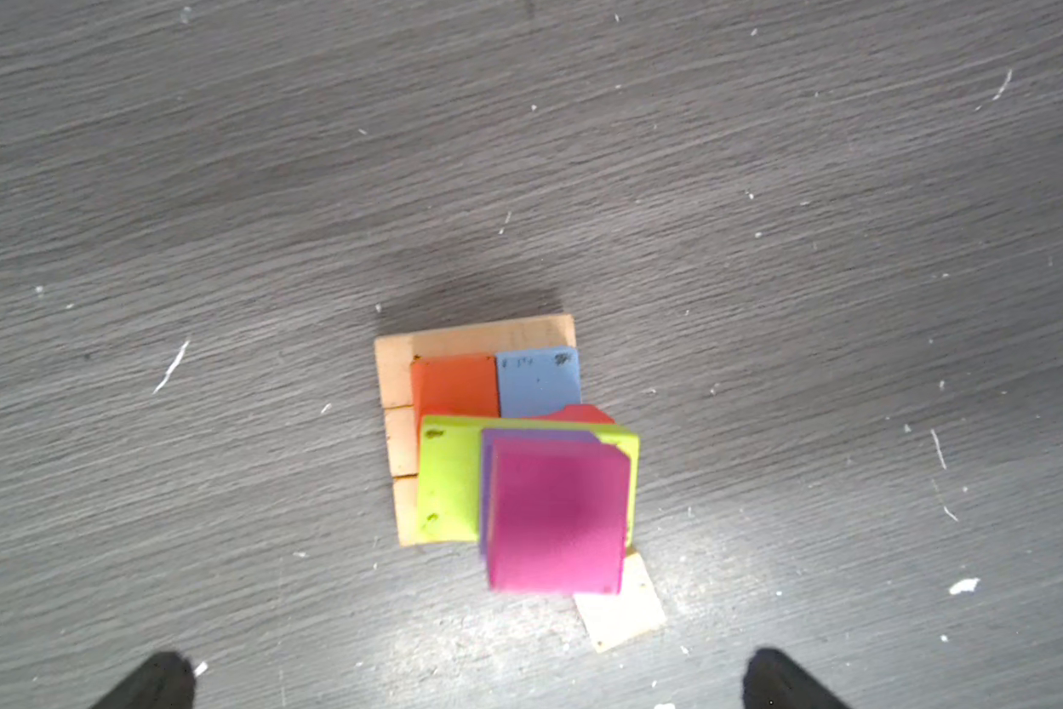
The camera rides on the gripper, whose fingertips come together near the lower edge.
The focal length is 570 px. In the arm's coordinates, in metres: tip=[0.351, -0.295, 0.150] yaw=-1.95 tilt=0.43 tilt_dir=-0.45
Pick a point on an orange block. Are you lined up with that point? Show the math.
Orange block: at (454, 385)
Where the gripper would land: (444, 551)
Offset right in the picture ≈ 0.005 m
Offset up in the picture ≈ 0.040 m
Picture right, in the arm's axes = (cos(yaw), sin(yaw)) = (cos(-1.95), sin(-1.95)) = (-0.370, -0.929)
Picture up, in the arm's axes = (-sin(yaw), cos(yaw)) = (0.929, -0.370)
Move = offset right × picture right + offset up × picture up = 0.005 × (-0.370, -0.929) + 0.040 × (0.929, -0.370) = (0.035, -0.019) m
Target = tip + move = (0.351, -0.295) + (0.035, -0.019) = (0.386, -0.314) m
Length of the move = √(0.035² + (-0.019)²) = 0.040 m
Lined up (within 0.02 m)? 0.040 ≥ 0.02, so no
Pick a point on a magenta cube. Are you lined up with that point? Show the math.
Magenta cube: at (556, 527)
Where the gripper would land: (444, 551)
Offset right in the picture ≈ 0.025 m
Offset up in the picture ≈ 0.015 m
Picture right, in the arm's axes = (cos(yaw), sin(yaw)) = (cos(-1.95), sin(-1.95)) = (-0.370, -0.929)
Picture up, in the arm's axes = (-sin(yaw), cos(yaw)) = (0.929, -0.370)
Move = offset right × picture right + offset up × picture up = 0.025 × (-0.370, -0.929) + 0.015 × (0.929, -0.370) = (0.005, -0.029) m
Target = tip + move = (0.351, -0.295) + (0.005, -0.029) = (0.356, -0.324) m
Length of the move = √(0.005² + (-0.029)²) = 0.029 m
Lined up (within 0.02 m)? 0.029 ≥ 0.02, so no
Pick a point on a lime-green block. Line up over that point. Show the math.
Lime-green block: at (448, 456)
Where the gripper would land: (444, 551)
Offset right in the picture ≈ 0.002 m
Offset up in the picture ≈ 0.025 m
Picture right, in the arm's axes = (cos(yaw), sin(yaw)) = (cos(-1.95), sin(-1.95)) = (-0.370, -0.929)
Picture up, in the arm's axes = (-sin(yaw), cos(yaw)) = (0.929, -0.370)
Move = offset right × picture right + offset up × picture up = 0.002 × (-0.370, -0.929) + 0.025 × (0.929, -0.370) = (0.022, -0.011) m
Target = tip + move = (0.351, -0.295) + (0.022, -0.011) = (0.373, -0.306) m
Length of the move = √(0.022² + (-0.011)²) = 0.025 m
Lined up to begin with (within 0.02 m)? 0.025 ≥ 0.02, so no
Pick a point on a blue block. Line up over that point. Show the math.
Blue block: at (539, 374)
Where the gripper would land: (444, 551)
Offset right in the picture ≈ 0.035 m
Offset up in the picture ≈ 0.043 m
Picture right, in the arm's axes = (cos(yaw), sin(yaw)) = (cos(-1.95), sin(-1.95)) = (-0.370, -0.929)
Picture up, in the arm's axes = (-sin(yaw), cos(yaw)) = (0.929, -0.370)
Move = offset right × picture right + offset up × picture up = 0.035 × (-0.370, -0.929) + 0.043 × (0.929, -0.370) = (0.027, -0.048) m
Target = tip + move = (0.351, -0.295) + (0.027, -0.048) = (0.378, -0.343) m
Length of the move = √(0.027² + (-0.048)²) = 0.055 m
Lined up to begin with (within 0.02 m)? 0.055 ≥ 0.02, so no
